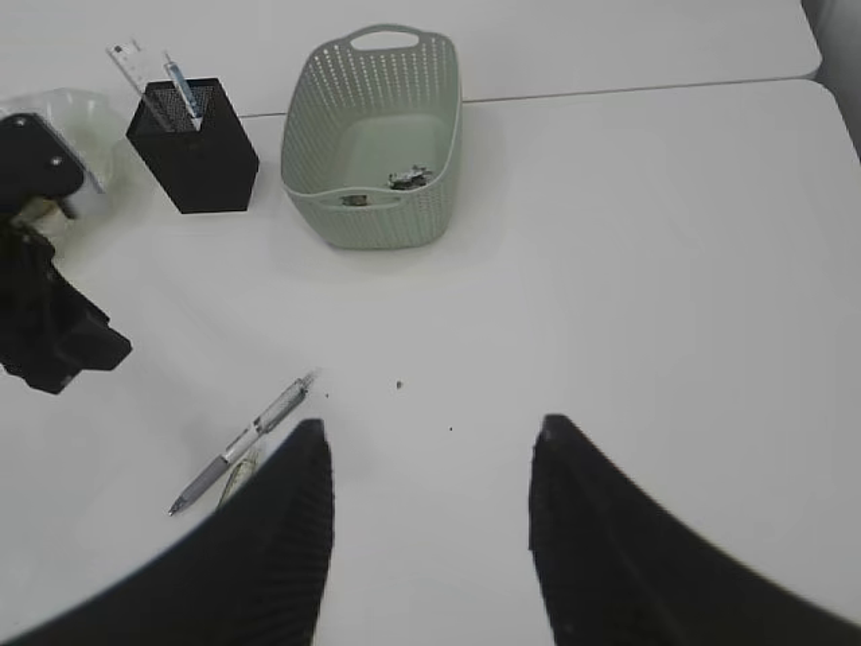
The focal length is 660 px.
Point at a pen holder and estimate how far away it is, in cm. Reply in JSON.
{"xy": [205, 167], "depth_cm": 62.1}
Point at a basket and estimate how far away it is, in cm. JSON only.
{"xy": [374, 113], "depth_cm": 71.4}
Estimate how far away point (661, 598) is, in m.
0.07
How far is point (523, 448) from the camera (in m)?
0.50
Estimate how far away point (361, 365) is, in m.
0.56
